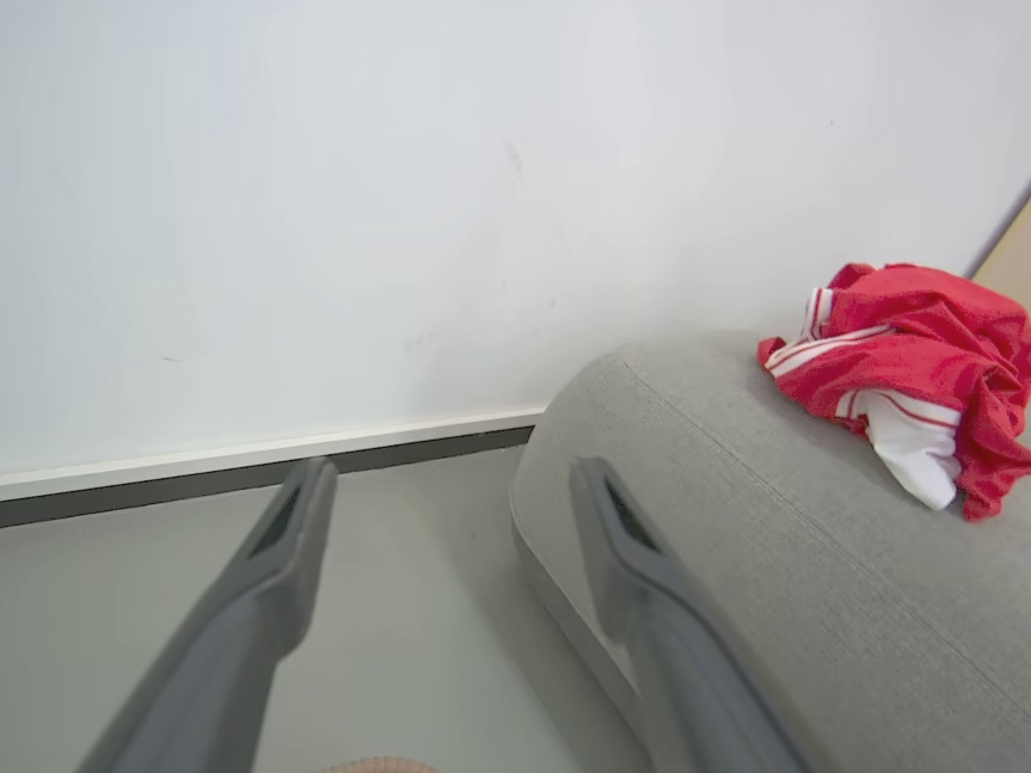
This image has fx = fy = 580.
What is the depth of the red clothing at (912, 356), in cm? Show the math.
Physical span ~ 16.8 cm
Edge pixels: (815, 290), (1022, 431)
Apparent span = sqrt((1022 - 815)**2 + (431 - 290)**2) = 250 px
Distance from the camera = focal length * physical span / apparent span = 580 * 16.8 / 250 = 39.0 cm
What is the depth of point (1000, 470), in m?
0.376
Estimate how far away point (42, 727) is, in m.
0.470
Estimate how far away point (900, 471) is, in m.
0.400
